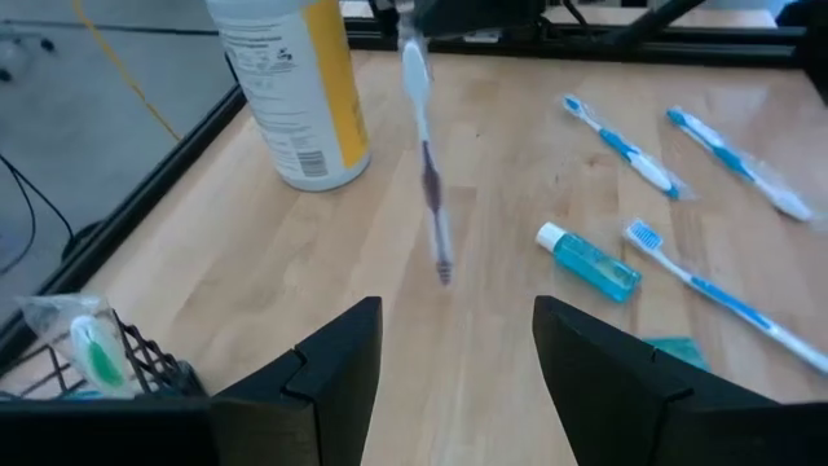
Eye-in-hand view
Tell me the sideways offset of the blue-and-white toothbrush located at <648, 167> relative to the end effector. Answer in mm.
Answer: 225 millimetres to the right
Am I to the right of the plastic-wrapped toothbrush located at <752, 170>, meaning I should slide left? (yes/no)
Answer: No
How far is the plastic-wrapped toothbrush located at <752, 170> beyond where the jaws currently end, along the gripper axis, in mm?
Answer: 313 millimetres
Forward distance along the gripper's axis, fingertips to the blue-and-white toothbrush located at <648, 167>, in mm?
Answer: 329 millimetres
